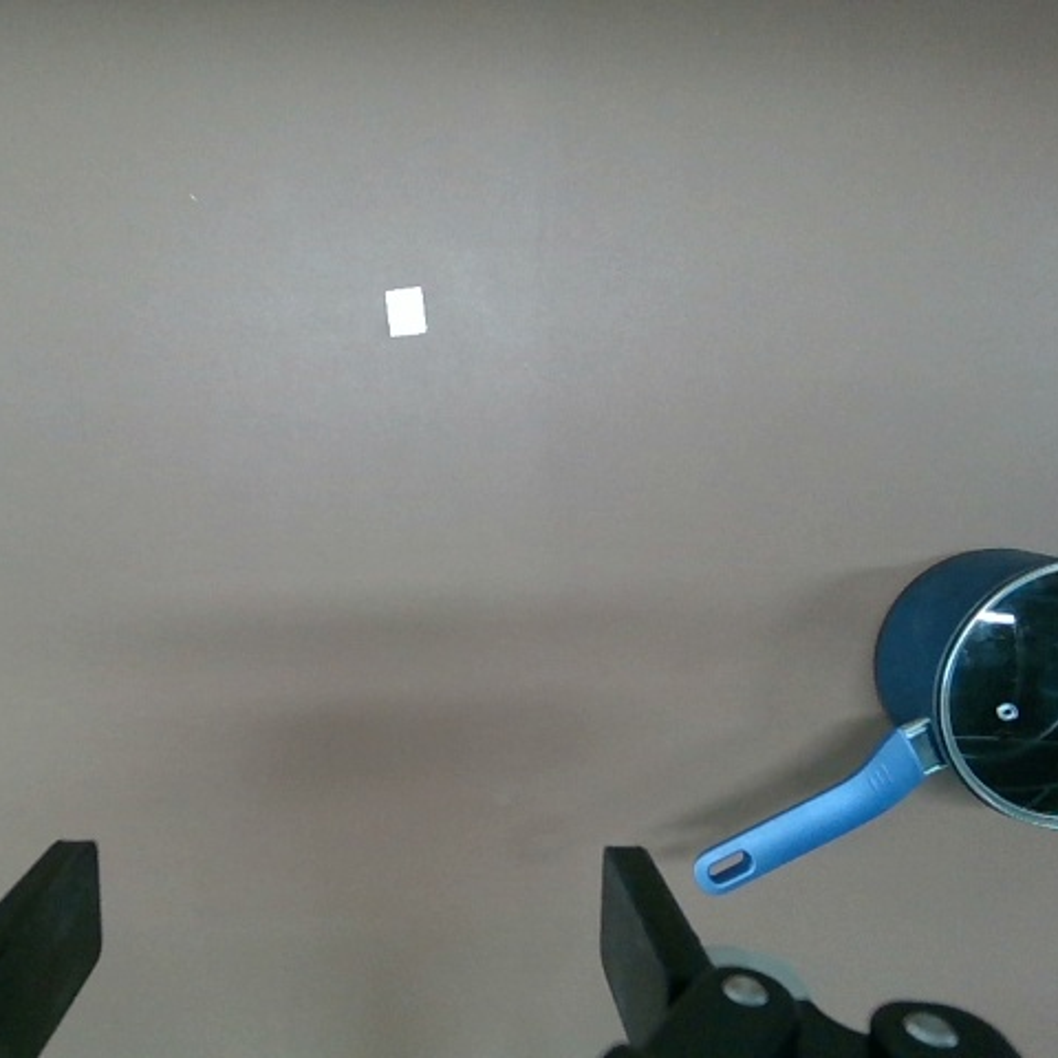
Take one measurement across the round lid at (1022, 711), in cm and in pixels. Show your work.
Actual size ≈ 14.9 cm
Edge pixels: (1022, 576), (1022, 816)
Size in the image = 816 − 576 = 240 px
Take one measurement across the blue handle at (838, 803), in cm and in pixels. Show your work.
Actual size ≈ 16.9 cm
Edge pixels: (704, 889), (929, 745)
Size in the image = √((929 − 704)² + (889 − 745)²) = 267 px
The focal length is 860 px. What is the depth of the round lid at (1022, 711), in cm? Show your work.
Depth = focal length × actual size ÷ size in the image = 860 × 14.9 ÷ 240 = 53.4 cm
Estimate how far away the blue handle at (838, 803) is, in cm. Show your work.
Depth = focal length × actual size ÷ size in the image = 860 × 16.9 ÷ 267 = 54.4 cm
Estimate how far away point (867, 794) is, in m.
0.514
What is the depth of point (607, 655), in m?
0.601
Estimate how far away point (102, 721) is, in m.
0.611
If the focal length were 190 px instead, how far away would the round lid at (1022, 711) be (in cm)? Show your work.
Depth = focal length × actual size ÷ size in the image = 190 × 14.9 ÷ 240 = 11.8 cm
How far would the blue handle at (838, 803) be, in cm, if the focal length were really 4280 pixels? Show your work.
Depth = focal length × actual size ÷ size in the image = 4280 × 16.9 ÷ 267 = 270.9 cm
